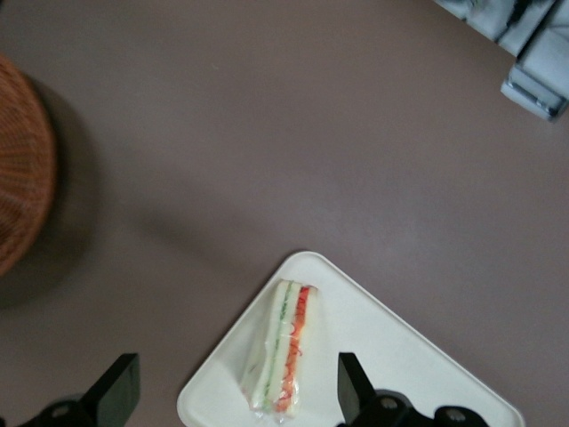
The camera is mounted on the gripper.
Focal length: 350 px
Measured from the camera, the point at (83, 350) is 414 mm away.
The 3D distance between the point at (494, 381) and the point at (296, 349) comes to 264 mm.
Looking through the camera, the point at (296, 349) is about 372 mm away.
From the lens, the point at (438, 336) is about 426 mm away.
From the lens, the point at (494, 381) is about 429 mm away.
